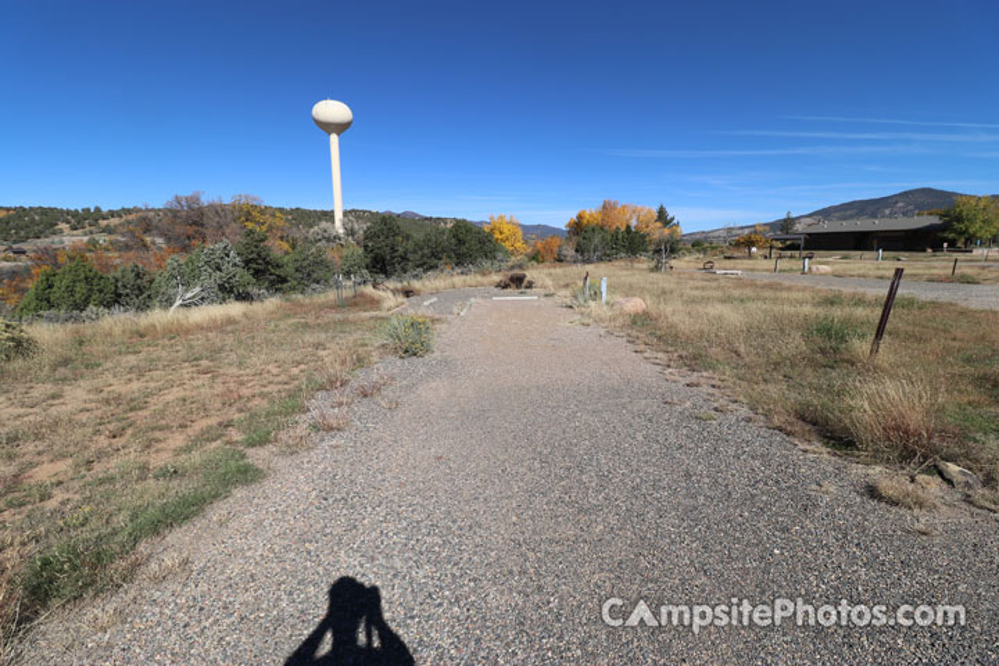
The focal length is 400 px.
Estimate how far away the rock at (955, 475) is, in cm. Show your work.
Opposite edges: (934, 464), (981, 486)
True size ~ 43.0 cm
Size in pixels = sqrt((981 - 934)**2 + (486 - 464)**2) = 52 px
Depth = focal length * true size / size in pixels = 400 * 43.0 / 52 = 330.8 cm
